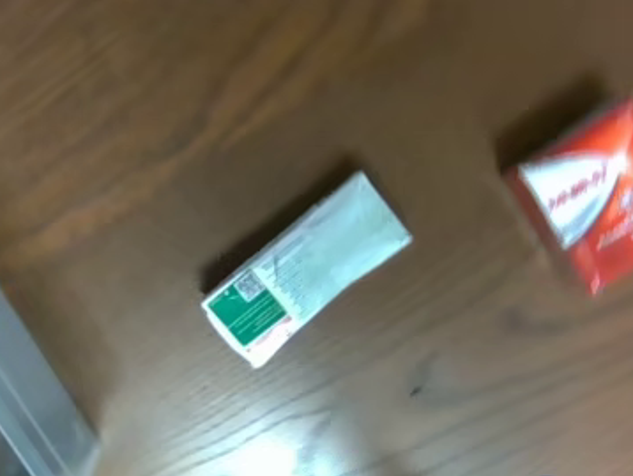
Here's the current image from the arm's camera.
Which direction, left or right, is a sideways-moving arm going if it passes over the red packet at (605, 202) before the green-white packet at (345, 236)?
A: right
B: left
B: left
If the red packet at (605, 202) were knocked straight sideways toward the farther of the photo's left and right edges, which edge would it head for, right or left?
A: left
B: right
A: left
